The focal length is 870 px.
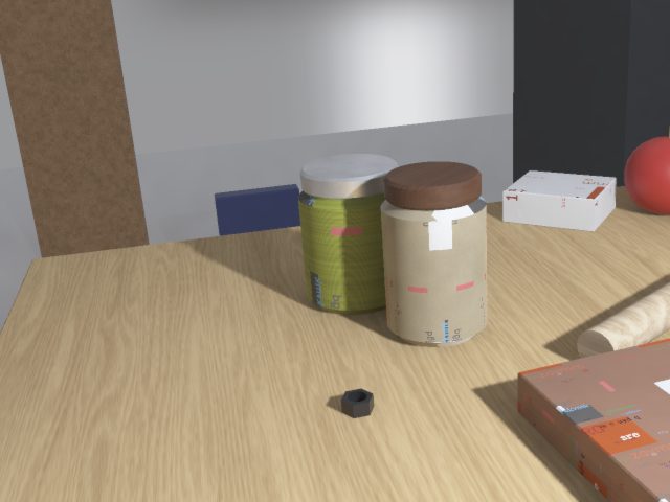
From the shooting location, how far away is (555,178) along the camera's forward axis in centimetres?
76.9

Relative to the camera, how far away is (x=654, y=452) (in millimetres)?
382

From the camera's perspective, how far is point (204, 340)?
57.7 centimetres

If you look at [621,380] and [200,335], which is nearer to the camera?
[621,380]

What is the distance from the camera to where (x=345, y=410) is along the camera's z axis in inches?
18.69

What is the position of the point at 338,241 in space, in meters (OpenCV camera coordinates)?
(0.002, -0.007, 0.574)

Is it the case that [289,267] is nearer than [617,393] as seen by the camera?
No

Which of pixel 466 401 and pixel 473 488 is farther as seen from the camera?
pixel 466 401

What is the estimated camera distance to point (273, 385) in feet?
1.683

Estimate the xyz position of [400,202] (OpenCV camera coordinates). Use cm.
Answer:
(3.9, -2.9, 51.6)

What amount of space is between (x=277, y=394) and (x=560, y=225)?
33.4 cm

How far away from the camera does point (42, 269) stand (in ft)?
2.384

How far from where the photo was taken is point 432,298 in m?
0.526

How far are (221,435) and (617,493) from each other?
20.4 centimetres

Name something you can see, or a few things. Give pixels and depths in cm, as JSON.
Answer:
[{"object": "box", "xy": [560, 200], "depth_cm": 72.1}, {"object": "nut", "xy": [357, 403], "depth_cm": 47.0}, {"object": "jar", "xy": [434, 252], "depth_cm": 51.5}]

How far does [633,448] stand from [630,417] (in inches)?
1.01

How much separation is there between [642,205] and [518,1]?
151.2 cm

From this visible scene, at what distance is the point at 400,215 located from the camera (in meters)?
0.517
